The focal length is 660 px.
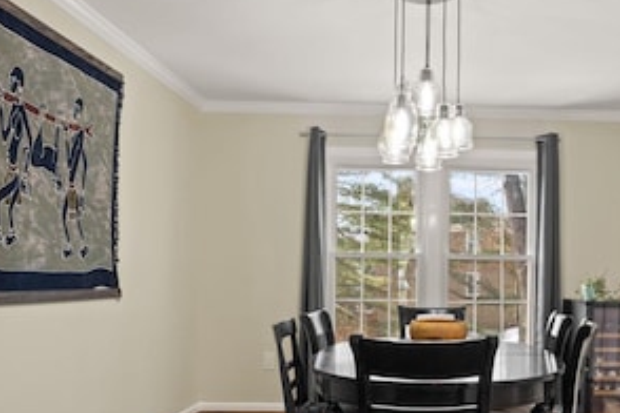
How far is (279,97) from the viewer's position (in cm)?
547

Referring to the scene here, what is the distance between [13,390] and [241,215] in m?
2.60

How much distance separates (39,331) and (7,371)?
290mm

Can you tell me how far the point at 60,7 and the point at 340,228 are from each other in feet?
8.60

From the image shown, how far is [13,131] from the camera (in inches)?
131

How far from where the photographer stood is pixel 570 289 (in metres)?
5.15

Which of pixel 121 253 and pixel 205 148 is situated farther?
pixel 205 148

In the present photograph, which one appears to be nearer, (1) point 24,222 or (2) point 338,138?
(1) point 24,222

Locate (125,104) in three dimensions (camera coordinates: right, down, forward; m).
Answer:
(-1.09, -0.60, 4.50)

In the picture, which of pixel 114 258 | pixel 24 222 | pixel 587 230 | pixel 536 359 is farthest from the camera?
pixel 587 230

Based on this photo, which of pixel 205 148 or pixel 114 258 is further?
pixel 205 148

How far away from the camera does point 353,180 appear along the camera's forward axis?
5.61 metres

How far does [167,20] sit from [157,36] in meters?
0.32

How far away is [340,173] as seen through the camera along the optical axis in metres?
5.63

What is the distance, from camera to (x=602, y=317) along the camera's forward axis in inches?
172

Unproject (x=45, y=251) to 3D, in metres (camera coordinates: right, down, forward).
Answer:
(-1.24, 0.24, 3.52)

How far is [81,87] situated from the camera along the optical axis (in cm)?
392

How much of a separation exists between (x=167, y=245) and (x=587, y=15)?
3252 millimetres

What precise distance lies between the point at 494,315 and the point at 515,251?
1.87 ft

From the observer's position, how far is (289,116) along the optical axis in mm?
5637

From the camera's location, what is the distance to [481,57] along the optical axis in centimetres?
419

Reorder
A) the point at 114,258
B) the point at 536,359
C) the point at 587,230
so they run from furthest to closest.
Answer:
the point at 587,230 → the point at 114,258 → the point at 536,359

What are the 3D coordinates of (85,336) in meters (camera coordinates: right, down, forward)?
(-1.19, 0.73, 3.88)
